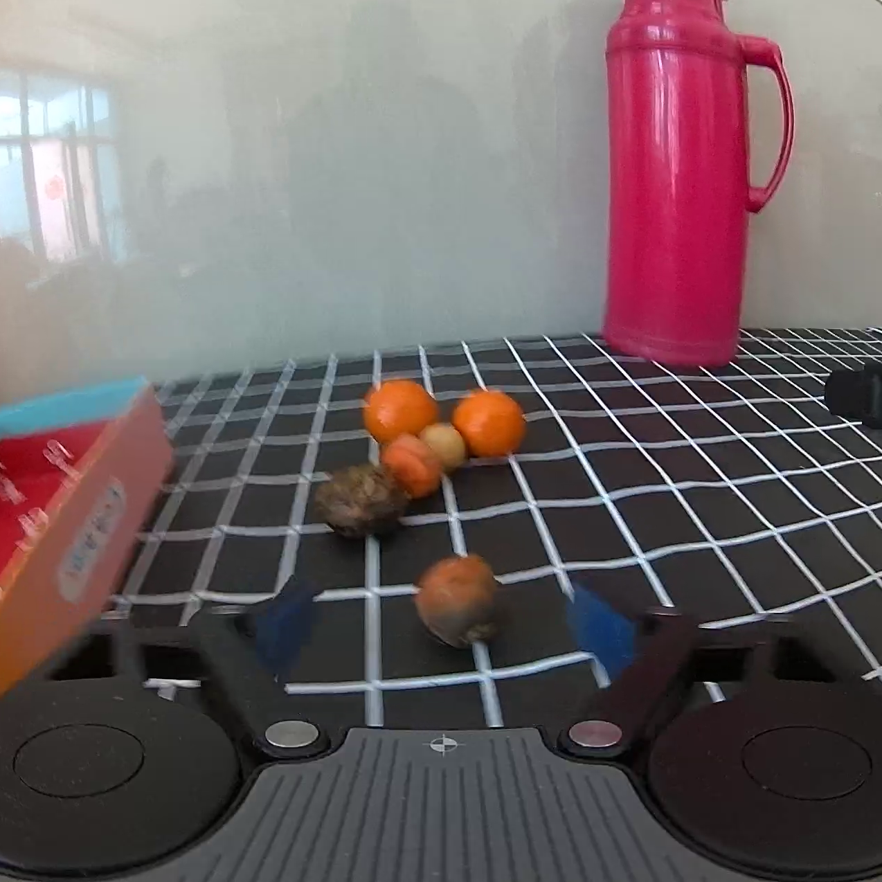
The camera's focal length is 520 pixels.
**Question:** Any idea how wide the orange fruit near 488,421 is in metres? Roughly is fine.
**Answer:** About 0.04 m.

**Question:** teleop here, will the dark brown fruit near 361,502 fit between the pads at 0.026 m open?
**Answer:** No.

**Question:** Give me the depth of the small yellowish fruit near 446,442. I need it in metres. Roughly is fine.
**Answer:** About 0.27 m.

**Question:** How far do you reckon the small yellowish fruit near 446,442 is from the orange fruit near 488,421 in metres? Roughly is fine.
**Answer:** About 0.03 m.

